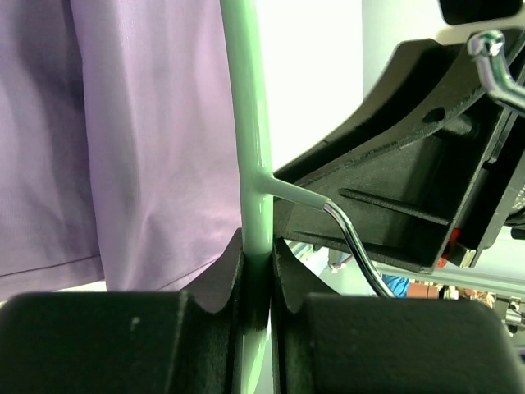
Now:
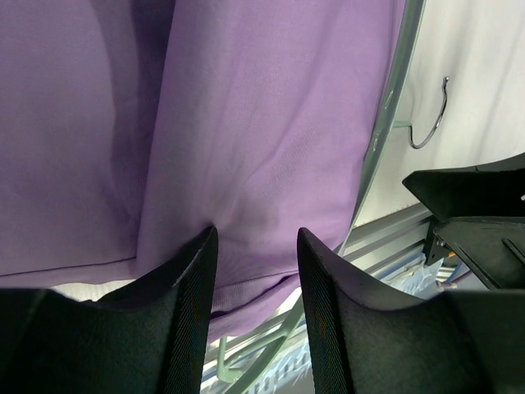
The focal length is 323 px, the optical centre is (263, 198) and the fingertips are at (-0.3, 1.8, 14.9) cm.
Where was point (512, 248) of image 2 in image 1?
[357, 196]
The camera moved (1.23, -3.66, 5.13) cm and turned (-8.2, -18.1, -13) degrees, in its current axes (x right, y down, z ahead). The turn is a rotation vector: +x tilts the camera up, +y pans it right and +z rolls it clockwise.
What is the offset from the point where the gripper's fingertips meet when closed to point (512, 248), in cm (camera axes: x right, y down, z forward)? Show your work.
Match in image 1: (357, 196)
Lens distortion: small
Corrected for the turn = (357, 196) rotated by (8.2, 18.1, 13) degrees = (487, 183)
Disparity in y = 183 - 248 = -65 px
Pixels from centre = 183 - 198 = -15 px
Depth = (focal length · move down - pixels from centre · move ahead) / disparity = (323 · (-3.66) - (-15) · 5.13) / (-65) = (-1182.18 - (-76.95)) / (-65) = -1105.23 / (-65) = 17.0 cm
Right of the camera ≈ 13.3 cm
Down from the camera ≈ 2.6 cm
From the fingertips = (right, down, depth) - fingertips = (13.3, 2.6, 17.0) - (-0.3, 1.8, 14.9) = (13.6, 0.8, 2.1) cm
Between the fingers? no
